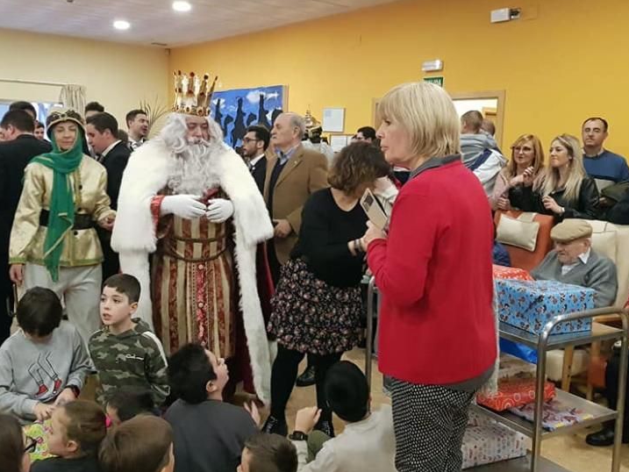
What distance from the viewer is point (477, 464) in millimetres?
2494

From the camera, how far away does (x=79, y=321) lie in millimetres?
3117

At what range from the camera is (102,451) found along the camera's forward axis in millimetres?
1506

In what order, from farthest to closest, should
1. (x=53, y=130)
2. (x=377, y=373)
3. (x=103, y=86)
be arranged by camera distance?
(x=103, y=86), (x=377, y=373), (x=53, y=130)

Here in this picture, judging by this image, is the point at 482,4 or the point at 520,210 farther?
the point at 482,4

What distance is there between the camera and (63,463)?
1.72 meters

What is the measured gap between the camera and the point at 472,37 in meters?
6.03

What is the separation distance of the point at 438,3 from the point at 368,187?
4.51m

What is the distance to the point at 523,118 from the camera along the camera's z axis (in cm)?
574

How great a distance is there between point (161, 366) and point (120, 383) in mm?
170

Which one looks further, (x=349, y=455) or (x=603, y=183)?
(x=603, y=183)

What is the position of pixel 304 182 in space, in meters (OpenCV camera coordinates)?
(-0.06, -0.31, 3.64)

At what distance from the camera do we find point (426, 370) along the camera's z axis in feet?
5.39

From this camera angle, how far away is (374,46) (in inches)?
278

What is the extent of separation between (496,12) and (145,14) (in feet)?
13.7

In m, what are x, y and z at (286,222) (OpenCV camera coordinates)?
(-0.15, -0.07, 3.44)

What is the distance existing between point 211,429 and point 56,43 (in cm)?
898

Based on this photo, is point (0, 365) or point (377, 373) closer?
point (0, 365)

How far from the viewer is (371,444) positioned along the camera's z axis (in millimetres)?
1956

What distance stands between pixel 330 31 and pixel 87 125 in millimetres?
4439

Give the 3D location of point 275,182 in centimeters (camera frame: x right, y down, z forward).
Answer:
(-23, -31, 375)

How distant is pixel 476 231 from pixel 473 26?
493 cm

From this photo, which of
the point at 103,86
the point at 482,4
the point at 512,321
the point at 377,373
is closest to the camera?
the point at 512,321
